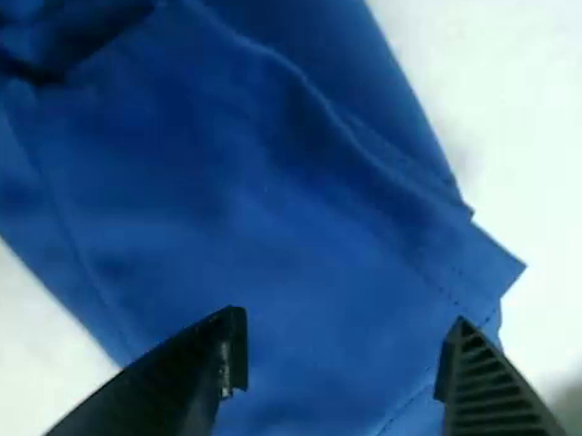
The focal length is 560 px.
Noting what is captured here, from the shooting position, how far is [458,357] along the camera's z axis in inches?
4.38

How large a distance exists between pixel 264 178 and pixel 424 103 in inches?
1.93

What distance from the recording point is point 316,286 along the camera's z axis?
0.531 ft

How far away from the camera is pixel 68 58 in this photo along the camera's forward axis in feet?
0.463

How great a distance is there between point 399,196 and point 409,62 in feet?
0.118

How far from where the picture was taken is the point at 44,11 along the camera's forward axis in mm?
137

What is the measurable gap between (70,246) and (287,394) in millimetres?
74

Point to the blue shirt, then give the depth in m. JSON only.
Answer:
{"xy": [240, 196], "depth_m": 0.153}

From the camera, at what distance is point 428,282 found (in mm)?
161

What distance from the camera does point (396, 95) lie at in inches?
6.10

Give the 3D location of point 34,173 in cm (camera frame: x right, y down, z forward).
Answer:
(-6.6, -1.1, 14.5)

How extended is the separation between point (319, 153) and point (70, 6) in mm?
71

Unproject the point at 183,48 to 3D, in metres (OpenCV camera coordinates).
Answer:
(-0.027, -0.042, 0.143)

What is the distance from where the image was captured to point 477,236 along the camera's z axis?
15.9 cm

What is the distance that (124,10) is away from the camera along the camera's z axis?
0.140 meters
